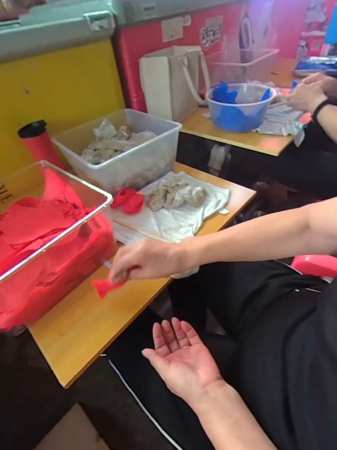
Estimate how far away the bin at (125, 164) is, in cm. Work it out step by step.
Edges: (71, 166), (180, 124)
Physical span: about 37.5 cm
Span in pixels = sqrt((180 - 71)^2 + (166 - 124)^2) = 117 px
Focal length: about 220 px
Depth = focal length * physical span / span in pixels = 220 * 37.5 / 117 = 70.5 cm
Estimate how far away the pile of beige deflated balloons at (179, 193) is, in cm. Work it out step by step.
Edges: (144, 197), (205, 191)
Physical span: about 16.8 cm
Span in pixels = sqrt((205 - 144)^2 + (197 - 191)^2) = 61 px
Depth = focal length * physical span / span in pixels = 220 * 16.8 / 61 = 60.6 cm
